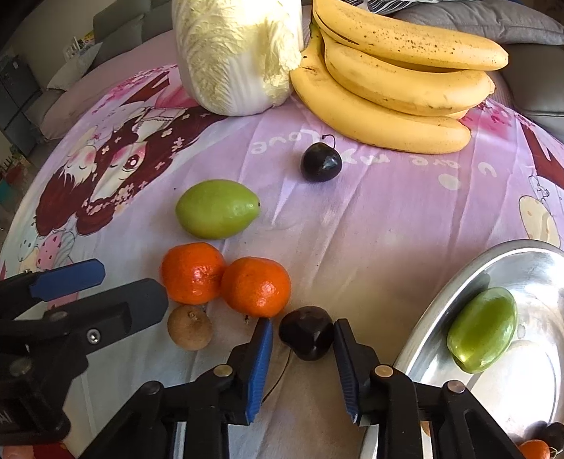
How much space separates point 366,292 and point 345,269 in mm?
19

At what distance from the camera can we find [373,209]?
6.01 inches

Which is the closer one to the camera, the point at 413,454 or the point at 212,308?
the point at 413,454

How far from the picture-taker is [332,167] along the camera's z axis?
160 millimetres

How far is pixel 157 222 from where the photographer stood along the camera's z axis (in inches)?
7.00

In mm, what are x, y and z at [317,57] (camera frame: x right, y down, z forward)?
(26, -148, 169)

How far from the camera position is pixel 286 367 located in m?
0.12

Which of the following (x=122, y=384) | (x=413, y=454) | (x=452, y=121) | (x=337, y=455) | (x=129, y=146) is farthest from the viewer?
(x=129, y=146)

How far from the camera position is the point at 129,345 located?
13.2 centimetres

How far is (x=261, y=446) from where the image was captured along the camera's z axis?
0.304ft

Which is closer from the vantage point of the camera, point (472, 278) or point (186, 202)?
point (472, 278)

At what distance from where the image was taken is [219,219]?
140 mm

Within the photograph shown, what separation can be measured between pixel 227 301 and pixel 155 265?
0.08 m

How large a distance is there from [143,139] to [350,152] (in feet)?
0.76

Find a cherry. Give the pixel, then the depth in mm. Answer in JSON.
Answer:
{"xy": [306, 332], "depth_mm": 108}

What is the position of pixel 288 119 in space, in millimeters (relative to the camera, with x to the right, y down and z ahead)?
(4, -101, 207)

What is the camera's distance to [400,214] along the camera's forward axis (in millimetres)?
147

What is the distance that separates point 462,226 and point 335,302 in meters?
0.10
